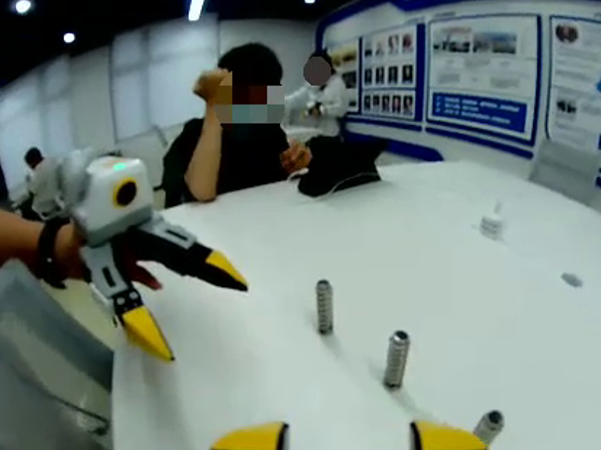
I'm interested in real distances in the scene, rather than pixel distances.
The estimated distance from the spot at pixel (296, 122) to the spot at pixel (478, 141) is 155.9 centimeters.
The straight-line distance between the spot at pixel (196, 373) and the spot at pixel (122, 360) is 10.0 centimeters.
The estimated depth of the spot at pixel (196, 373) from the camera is 24.8 centimeters.
